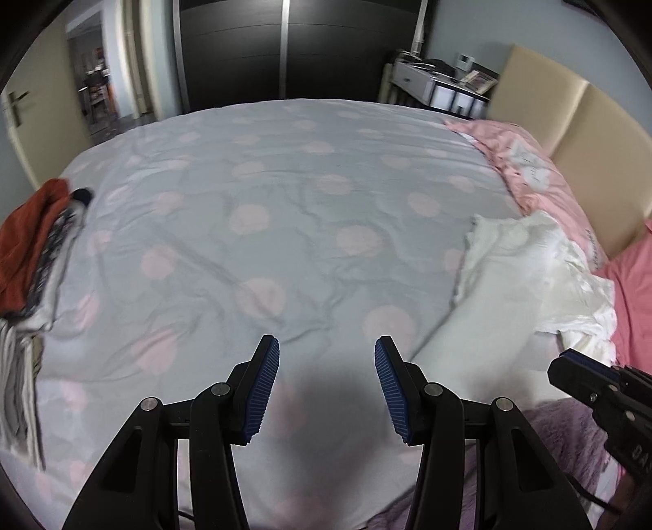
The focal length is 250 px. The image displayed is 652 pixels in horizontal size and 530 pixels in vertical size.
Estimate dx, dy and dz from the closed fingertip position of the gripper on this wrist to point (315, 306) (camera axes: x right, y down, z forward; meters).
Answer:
(-0.011, 0.001, 0.175)

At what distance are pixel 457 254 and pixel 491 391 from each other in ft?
0.765

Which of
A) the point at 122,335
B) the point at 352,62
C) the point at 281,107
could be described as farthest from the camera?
the point at 352,62

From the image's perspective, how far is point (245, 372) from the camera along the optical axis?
0.293 ft

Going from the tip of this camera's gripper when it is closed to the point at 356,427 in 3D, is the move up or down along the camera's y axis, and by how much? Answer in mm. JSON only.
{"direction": "down", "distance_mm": 126}

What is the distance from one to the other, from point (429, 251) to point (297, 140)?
1.289 feet

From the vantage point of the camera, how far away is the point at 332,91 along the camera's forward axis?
1341 mm

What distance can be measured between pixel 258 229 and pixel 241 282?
0.094 meters

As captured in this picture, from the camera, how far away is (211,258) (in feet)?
1.087

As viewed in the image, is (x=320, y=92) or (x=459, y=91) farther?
(x=320, y=92)

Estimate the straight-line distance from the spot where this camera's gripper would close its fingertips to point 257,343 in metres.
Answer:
0.168

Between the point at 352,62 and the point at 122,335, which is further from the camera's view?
the point at 352,62

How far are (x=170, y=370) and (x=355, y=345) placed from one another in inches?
8.79

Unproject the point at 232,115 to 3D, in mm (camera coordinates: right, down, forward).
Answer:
(-279, -483, 609)

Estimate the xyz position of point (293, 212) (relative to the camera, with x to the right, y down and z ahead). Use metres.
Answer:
(-0.051, -0.103, 0.393)

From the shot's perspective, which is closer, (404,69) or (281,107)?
(281,107)

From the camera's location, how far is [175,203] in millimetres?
385

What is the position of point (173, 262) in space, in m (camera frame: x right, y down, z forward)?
(-0.222, -0.021, 0.322)

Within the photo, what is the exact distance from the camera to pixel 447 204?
460 millimetres

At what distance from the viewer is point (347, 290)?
0.323 meters

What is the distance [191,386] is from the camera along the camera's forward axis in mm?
238

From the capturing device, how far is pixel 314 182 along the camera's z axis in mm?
441

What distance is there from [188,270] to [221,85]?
1.532m

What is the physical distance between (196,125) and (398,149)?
1.891 ft

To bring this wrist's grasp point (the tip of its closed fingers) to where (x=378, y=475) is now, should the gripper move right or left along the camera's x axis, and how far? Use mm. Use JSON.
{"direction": "right", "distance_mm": 57}

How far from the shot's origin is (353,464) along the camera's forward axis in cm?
21.1

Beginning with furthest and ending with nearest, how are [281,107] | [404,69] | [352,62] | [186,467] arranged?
[352,62] > [404,69] > [281,107] > [186,467]
